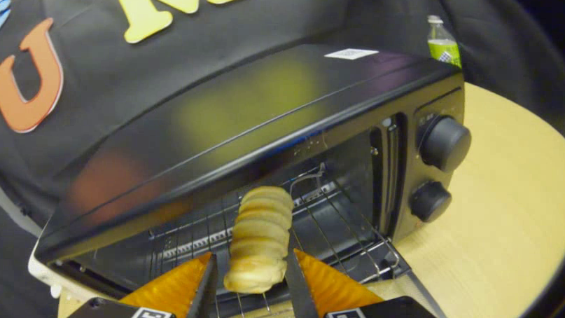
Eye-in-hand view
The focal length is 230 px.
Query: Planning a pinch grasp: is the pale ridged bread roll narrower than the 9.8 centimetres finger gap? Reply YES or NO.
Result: YES.
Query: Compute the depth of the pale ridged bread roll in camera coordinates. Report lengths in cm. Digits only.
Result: 14.6
